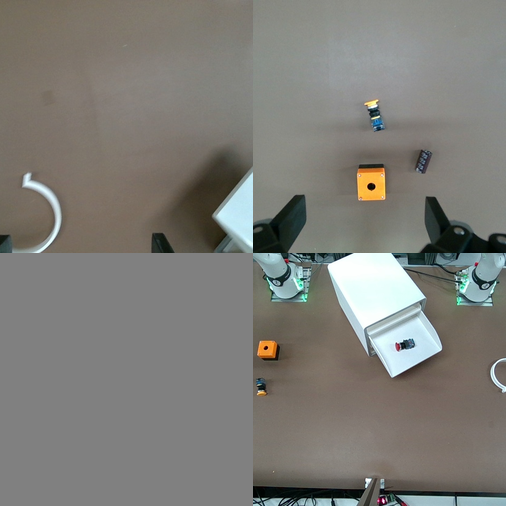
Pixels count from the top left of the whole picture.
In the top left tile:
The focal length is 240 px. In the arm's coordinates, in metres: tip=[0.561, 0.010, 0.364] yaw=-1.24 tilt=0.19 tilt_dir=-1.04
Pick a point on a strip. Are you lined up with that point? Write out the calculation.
Strip: at (57, 218)
Going straight down, the gripper lands at: (62, 170)
Gap right in the picture ≈ -0.013 m
Gap up in the picture ≈ -0.105 m
Picture right, in the arm's axes = (cos(yaw), sin(yaw)) = (cos(-1.24), sin(-1.24)) = (0.325, -0.946)
Picture up, in the arm's axes = (-sin(yaw), cos(yaw)) = (0.946, 0.325)
Move = gap right × picture right + gap up × picture up = -0.013 × (0.325, -0.946) + (-0.105) × (0.946, 0.325) = (-0.104, -0.022) m
New position = tip + move = (0.561, 0.010) + (-0.104, -0.022) = (0.457, -0.012) m
Distance to move = √((-0.104)² + (-0.022)²) = 0.106 m
Lined up (within 0.02 m)? 0.106 ≥ 0.02, so no
